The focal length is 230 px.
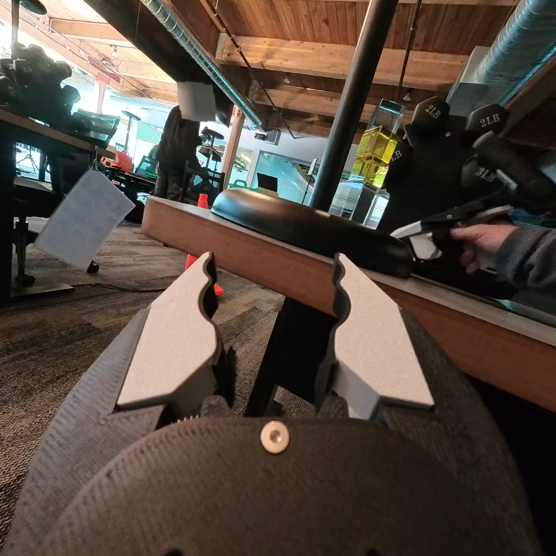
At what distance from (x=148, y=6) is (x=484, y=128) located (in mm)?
4340

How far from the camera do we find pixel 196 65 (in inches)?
166.26

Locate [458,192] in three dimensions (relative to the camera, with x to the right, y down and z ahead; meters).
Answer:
(0.326, -0.155, 0.422)

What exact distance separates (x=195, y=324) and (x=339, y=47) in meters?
5.017

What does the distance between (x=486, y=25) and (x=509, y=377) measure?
14.534 feet

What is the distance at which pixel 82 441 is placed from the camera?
5.2 cm

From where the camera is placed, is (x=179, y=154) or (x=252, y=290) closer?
(x=252, y=290)

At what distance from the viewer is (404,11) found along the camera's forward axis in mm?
2740

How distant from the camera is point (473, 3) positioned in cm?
215.1

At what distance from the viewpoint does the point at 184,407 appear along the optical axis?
0.063 m

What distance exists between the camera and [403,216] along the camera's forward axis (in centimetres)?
46.0

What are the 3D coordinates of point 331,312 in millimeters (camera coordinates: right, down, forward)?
(35, 22, 152)

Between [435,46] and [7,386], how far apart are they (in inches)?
198.90

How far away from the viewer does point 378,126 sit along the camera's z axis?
0.219 metres

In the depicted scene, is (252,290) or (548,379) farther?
(252,290)

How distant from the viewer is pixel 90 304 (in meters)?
1.227

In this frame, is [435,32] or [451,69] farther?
[451,69]
